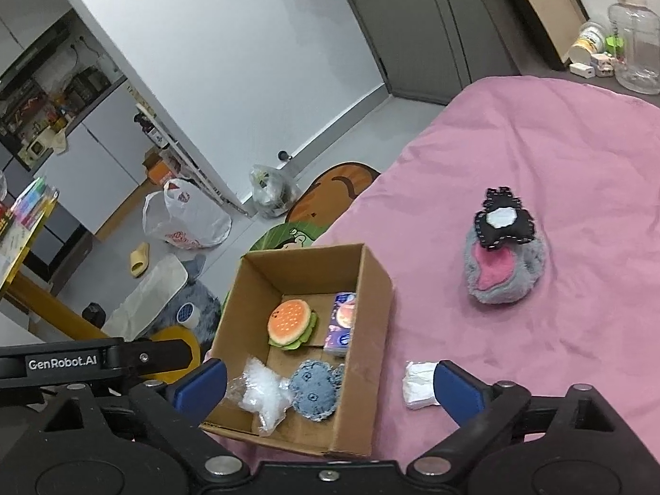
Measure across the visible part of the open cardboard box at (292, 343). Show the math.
Real size ≈ 17.0 cm
Edges: (216, 333), (384, 356)
Size in the image = √((384 − 216)² + (356 − 333)²) = 170 px
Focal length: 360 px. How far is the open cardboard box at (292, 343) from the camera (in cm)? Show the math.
Distance from the camera = focal length × real size / size in the image = 360 × 17.0 / 170 = 36.0 cm
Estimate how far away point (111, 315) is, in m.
1.480
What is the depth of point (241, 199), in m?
1.354
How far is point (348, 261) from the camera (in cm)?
35.8
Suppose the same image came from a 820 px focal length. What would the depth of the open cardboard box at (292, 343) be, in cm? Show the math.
Distance from the camera = focal length × real size / size in the image = 820 × 17.0 / 170 = 82.0 cm
